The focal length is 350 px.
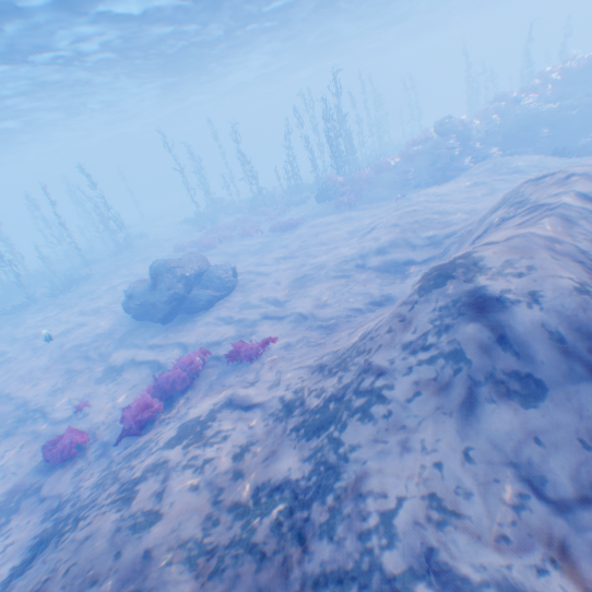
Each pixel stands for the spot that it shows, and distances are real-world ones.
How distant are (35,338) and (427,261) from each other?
20009 millimetres

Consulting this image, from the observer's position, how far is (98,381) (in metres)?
12.7

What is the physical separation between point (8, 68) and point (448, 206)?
24489mm

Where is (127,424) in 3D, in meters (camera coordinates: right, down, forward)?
(-4.31, 3.32, 9.15)

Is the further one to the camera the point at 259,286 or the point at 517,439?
the point at 259,286

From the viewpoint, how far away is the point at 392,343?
5.17m

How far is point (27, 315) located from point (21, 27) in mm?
16010

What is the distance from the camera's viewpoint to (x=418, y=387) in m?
4.40

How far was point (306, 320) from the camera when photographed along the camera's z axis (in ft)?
36.4

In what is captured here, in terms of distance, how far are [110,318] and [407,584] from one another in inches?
730

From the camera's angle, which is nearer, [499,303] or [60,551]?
[499,303]

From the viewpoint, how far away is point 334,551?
3653mm

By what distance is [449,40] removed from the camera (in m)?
79.6

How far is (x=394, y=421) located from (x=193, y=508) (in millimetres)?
3112

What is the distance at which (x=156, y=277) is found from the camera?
15.9m

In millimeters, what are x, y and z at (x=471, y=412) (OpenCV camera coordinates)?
(2087, 1387, 3989)

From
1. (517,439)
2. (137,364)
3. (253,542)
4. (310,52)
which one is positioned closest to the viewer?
(517,439)

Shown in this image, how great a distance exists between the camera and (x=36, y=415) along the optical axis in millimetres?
11942

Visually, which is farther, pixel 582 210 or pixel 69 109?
pixel 69 109

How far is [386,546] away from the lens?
11.4ft

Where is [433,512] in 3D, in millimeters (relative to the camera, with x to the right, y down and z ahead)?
(1447, 2287, 3524)

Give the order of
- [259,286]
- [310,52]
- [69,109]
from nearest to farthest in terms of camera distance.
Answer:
[259,286] → [69,109] → [310,52]

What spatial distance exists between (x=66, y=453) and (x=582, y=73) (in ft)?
113
